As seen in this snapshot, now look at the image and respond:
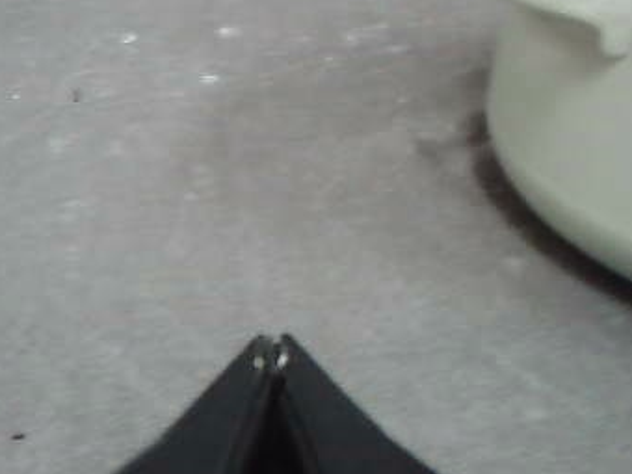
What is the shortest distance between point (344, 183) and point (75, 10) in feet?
0.989

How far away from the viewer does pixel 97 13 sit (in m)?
0.591

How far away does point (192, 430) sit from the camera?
0.099 meters

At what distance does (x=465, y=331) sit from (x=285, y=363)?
21.4cm

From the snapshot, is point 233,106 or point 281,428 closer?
point 281,428

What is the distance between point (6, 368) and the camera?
0.991ft

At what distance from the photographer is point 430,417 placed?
290 mm

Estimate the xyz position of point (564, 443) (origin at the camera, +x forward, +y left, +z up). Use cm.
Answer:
(28.2, -8.0, -6.6)

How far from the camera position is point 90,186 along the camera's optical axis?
0.402m

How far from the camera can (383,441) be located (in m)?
0.095

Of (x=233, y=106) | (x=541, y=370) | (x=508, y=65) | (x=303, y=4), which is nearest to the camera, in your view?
(x=541, y=370)

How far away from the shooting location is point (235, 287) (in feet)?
1.124

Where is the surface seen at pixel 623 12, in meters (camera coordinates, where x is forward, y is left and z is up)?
(0.275, -0.099, 0.073)

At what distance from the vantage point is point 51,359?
0.306 m

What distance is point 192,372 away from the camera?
30.3 cm

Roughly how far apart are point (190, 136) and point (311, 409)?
1.169 ft

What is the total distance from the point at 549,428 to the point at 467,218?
0.401 ft

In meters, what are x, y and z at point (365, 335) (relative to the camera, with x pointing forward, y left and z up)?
(0.321, -0.018, -0.037)

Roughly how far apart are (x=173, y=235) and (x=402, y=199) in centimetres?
10.8

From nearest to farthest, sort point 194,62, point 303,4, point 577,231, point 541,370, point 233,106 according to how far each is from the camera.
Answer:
point 541,370 < point 577,231 < point 233,106 < point 194,62 < point 303,4

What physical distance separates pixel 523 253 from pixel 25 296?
20.7 centimetres

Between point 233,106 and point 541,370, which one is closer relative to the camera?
point 541,370

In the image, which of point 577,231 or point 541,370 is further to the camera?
point 577,231
